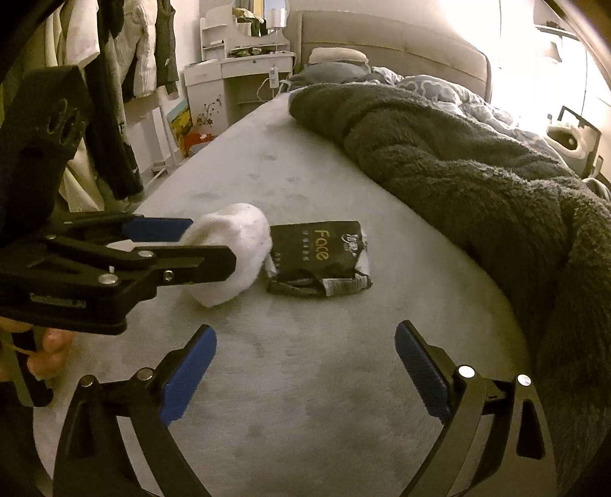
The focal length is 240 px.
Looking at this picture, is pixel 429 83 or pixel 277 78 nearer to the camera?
pixel 429 83

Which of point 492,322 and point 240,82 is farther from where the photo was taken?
point 240,82

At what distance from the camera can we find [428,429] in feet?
0.30

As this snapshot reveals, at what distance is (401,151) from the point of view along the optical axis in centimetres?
22.8

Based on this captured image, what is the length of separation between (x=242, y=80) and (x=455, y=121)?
1.63 m

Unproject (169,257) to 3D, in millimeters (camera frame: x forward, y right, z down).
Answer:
(91, -60, 0)

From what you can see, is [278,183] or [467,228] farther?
[278,183]

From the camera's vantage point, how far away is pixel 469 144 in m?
0.23

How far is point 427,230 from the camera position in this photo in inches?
7.76

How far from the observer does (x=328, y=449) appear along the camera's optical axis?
0.296 ft

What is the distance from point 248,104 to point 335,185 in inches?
65.90

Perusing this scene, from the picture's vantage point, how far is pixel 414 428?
0.09 m

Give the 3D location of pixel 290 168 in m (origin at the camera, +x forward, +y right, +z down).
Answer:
(0.290, -0.020, -0.116)

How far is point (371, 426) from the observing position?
98 millimetres

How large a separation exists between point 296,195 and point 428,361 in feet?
0.67

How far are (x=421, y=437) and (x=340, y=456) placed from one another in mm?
46

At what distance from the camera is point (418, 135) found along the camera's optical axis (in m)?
0.24

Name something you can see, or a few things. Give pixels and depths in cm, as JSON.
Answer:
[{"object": "torn black packet", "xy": [321, 256], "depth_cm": 15.9}, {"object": "white dressing table", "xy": [237, 73], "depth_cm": 113.8}]
